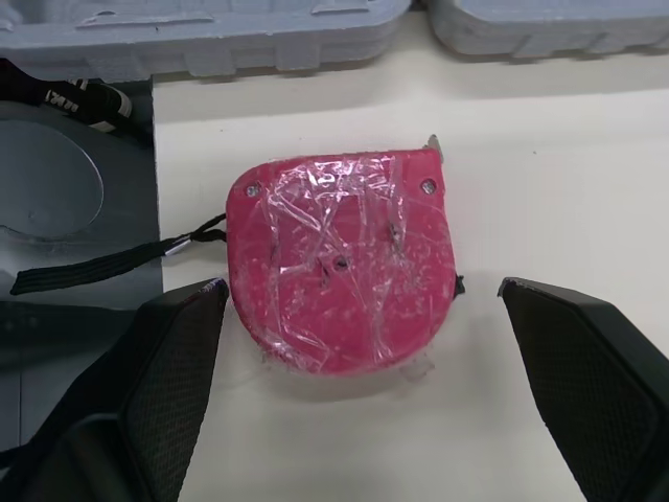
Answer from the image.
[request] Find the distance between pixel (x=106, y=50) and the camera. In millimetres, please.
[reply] 104mm
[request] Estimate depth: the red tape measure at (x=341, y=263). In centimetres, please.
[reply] 9.5cm
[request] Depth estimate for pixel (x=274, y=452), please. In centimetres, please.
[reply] 9.8cm
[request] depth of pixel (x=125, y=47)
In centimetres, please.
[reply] 10.4cm
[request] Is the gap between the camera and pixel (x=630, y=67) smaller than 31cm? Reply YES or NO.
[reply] YES
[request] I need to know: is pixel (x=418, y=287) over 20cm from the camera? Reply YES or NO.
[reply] NO
